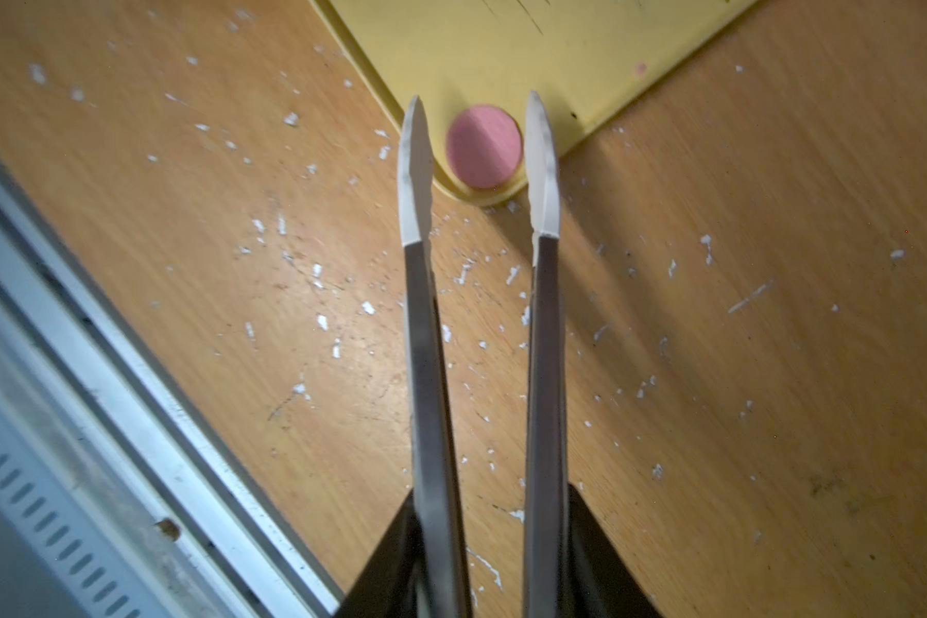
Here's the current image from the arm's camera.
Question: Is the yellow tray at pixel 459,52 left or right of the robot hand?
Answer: The yellow tray at pixel 459,52? left.

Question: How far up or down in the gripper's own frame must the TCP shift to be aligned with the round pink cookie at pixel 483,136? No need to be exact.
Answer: The gripper should go 8 cm up.

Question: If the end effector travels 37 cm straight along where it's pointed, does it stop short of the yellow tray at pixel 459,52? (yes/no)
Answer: No.

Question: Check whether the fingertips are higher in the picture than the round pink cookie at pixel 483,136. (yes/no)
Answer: No.

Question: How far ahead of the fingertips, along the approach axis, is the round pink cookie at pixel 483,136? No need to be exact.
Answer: I'd say 15 cm.

